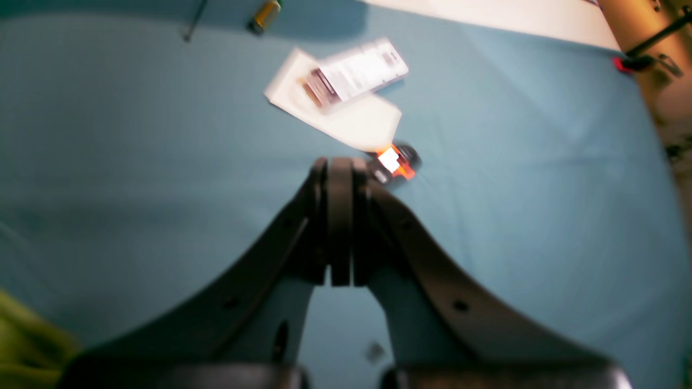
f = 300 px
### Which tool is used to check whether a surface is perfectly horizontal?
A spirit level.

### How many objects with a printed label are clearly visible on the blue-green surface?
There is one clearly visible object with a printed label.

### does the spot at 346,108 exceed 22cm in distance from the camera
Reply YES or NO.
YES

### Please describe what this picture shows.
A dark gripper extends over a blue-green surface on which lie a labelled packet, a flat pale item, a small black and orange object and a few other items, with yellowish material at the lower left.

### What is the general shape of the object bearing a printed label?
It is roughly rectangular.

